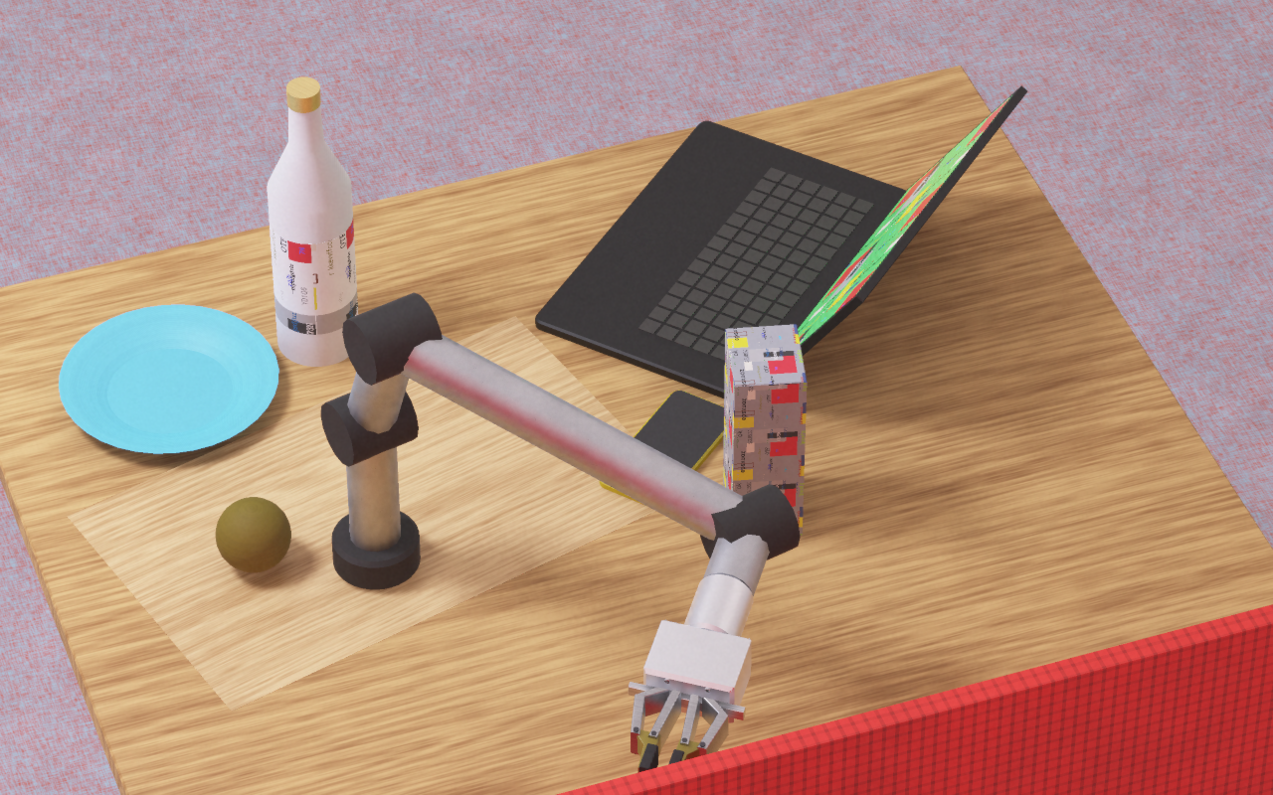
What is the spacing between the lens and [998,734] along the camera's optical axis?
4.004 metres

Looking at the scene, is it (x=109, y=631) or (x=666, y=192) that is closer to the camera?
(x=109, y=631)

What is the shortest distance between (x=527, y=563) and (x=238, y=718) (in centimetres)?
30.8

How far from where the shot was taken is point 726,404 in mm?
4345

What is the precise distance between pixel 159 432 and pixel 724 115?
5.948 ft

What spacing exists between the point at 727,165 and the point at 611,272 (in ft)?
0.627

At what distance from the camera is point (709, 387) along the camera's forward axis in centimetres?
451.2

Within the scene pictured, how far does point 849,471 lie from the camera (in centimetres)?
444.5

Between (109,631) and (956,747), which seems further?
(109,631)

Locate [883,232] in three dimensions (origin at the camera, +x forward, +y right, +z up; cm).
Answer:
(458.0, 22.9, 15.4)

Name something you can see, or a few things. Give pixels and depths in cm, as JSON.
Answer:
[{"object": "ball", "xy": [253, 535], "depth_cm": 430.5}, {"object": "plate", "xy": [168, 379], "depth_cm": 453.0}]

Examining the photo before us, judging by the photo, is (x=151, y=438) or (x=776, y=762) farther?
(x=151, y=438)

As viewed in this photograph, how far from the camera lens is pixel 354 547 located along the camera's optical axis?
4.324 metres

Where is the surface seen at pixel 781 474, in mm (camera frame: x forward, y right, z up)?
(4329, 127, -68)

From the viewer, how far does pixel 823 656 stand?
4.275 m

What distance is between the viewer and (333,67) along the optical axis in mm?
6235

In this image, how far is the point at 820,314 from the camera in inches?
176.30

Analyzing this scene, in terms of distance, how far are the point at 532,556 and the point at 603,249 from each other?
40.2 centimetres
